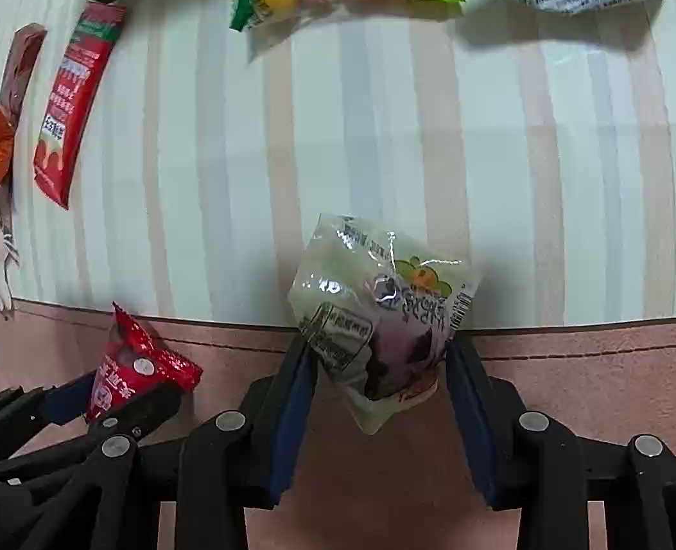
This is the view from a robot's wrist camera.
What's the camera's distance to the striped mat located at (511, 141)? Roughly 5.6 in.
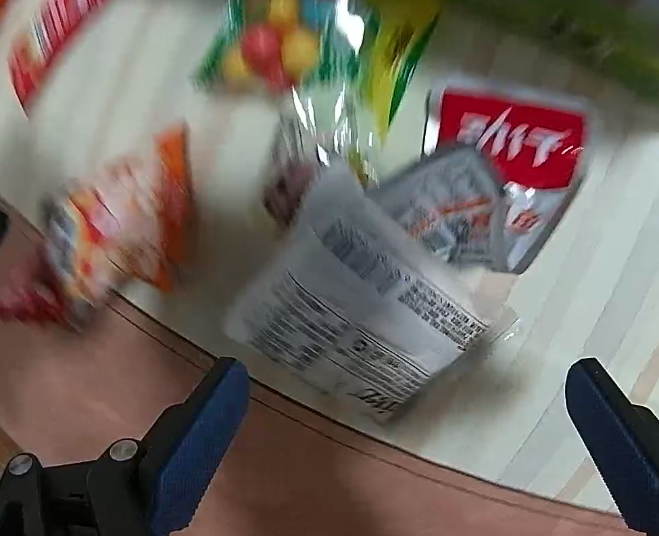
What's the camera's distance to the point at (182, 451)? Roughly 3.1 in.
